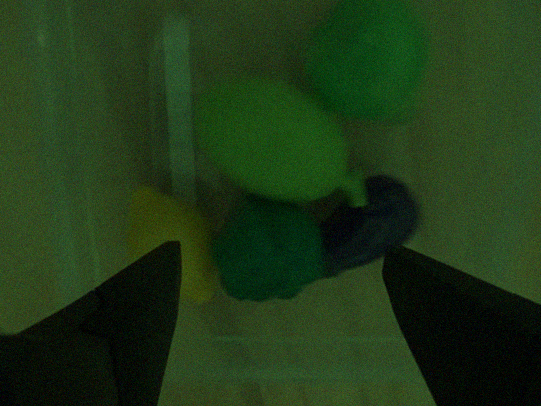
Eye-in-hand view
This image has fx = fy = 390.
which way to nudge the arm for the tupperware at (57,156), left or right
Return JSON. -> {"value": "left"}
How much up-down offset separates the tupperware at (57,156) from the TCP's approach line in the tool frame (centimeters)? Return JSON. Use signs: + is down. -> {"down_cm": -0.4}
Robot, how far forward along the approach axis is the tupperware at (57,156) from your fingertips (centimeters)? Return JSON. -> {"value_cm": 10.1}
